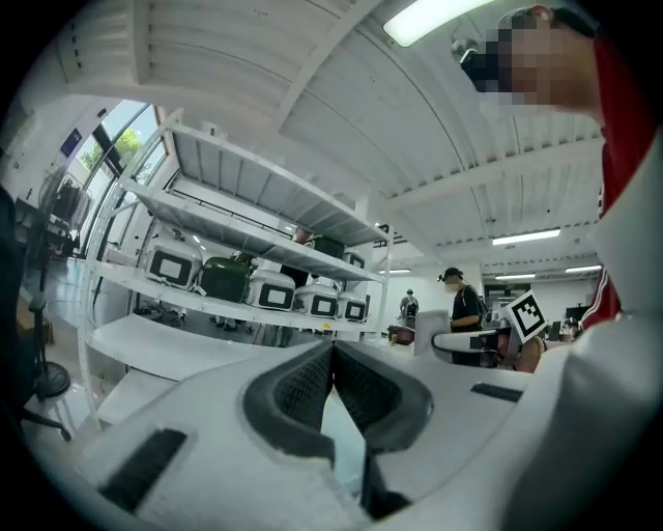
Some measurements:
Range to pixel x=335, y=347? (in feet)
Approximately 0.3 feet
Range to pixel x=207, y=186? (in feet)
Approximately 3.6 feet
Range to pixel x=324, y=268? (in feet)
Approximately 4.6 feet
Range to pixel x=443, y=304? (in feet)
Approximately 12.8 feet
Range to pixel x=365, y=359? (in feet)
Approximately 0.3 feet
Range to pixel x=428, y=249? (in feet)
Approximately 11.6 feet
